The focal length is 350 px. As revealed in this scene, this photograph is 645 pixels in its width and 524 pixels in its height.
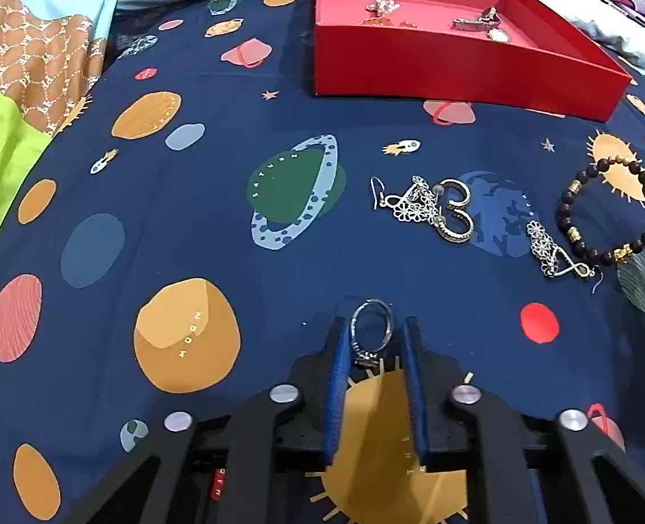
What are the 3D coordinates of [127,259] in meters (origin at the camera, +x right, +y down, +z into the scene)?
(-0.091, 0.000, 0.146)

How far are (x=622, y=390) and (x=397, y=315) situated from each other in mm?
113

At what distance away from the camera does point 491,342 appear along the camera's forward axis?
0.125 metres

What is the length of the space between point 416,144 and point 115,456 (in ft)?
0.675

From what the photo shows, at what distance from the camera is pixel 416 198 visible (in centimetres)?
16.1

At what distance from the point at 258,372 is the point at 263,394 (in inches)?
1.67

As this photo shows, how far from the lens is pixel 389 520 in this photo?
9.4 centimetres

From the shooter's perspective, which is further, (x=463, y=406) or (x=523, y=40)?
(x=523, y=40)

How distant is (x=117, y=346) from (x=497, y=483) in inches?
5.43

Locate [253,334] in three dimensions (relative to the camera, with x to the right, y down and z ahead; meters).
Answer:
(-0.026, 0.027, 0.129)

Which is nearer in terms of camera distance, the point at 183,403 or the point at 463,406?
the point at 463,406

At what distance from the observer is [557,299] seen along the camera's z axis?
0.133 metres

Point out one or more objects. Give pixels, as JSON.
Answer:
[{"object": "silver ring", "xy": [370, 322]}]

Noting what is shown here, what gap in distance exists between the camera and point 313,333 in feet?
0.426

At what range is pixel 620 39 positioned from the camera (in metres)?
0.305

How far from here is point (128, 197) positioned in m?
0.164

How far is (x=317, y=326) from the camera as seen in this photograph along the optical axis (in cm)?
13.1

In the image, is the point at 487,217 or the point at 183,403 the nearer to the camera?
the point at 183,403
